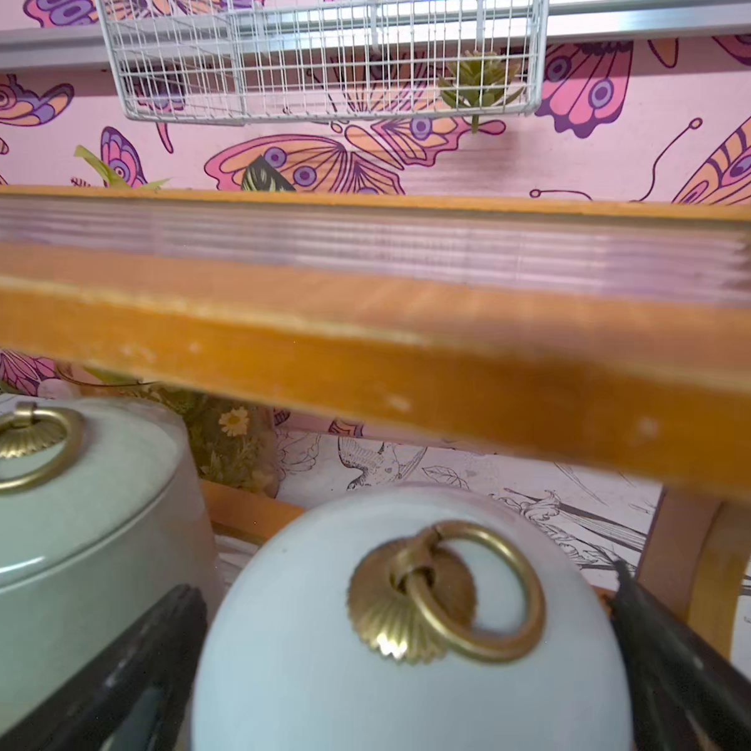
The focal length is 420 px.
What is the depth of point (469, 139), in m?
0.412
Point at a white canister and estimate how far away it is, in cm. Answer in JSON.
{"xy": [298, 684], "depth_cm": 6.2}
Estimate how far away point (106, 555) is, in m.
0.103
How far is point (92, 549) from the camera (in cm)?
10.1
